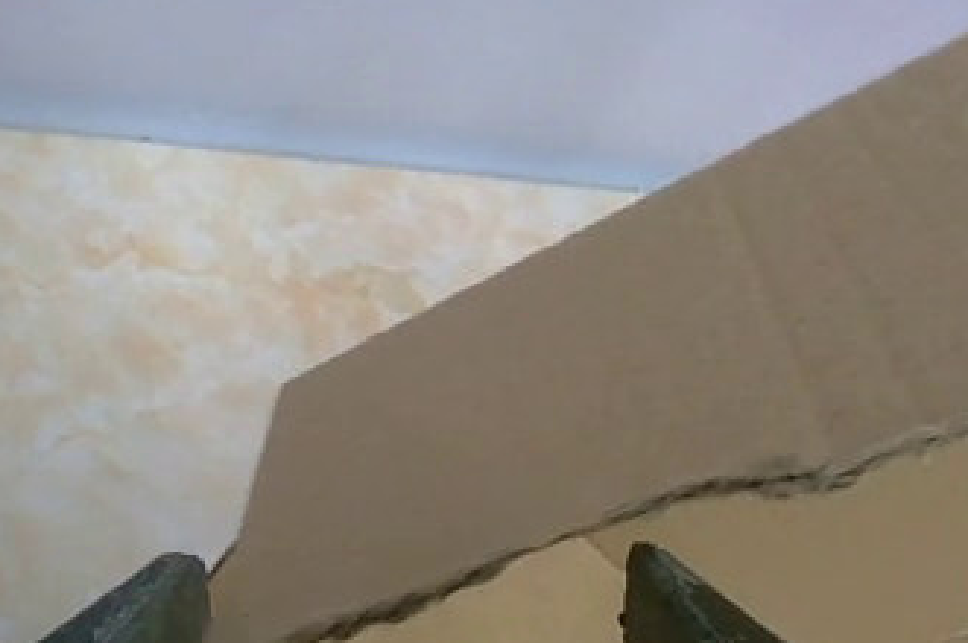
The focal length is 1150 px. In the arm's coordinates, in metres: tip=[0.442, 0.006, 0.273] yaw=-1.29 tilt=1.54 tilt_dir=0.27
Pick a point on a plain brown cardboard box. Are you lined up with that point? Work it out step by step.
Plain brown cardboard box: pixel (951, 372)
Spot straight below the gripper: (411, 578)
Gap right in the image ≈ 0.037 m
Gap up in the image ≈ 0.003 m
Image right, in the arm's axes = (cos(yaw), sin(yaw)) = (cos(-1.29), sin(-1.29)) = (0.277, -0.961)
Image up, in the arm's axes = (-sin(yaw), cos(yaw)) = (0.961, 0.277)
Move = gap right * image right + gap up * image up = 0.037 * (0.277, -0.961) + 0.003 * (0.961, 0.277) = (0.013, -0.035) m
Goal = tip + move = (0.442, 0.006) + (0.013, -0.035) = (0.455, -0.029) m
Length of the move = sqrt(0.013^2 + (-0.035)^2) = 0.037 m
Lined up (within 0.02 m)? 0.037 >= 0.02, so no
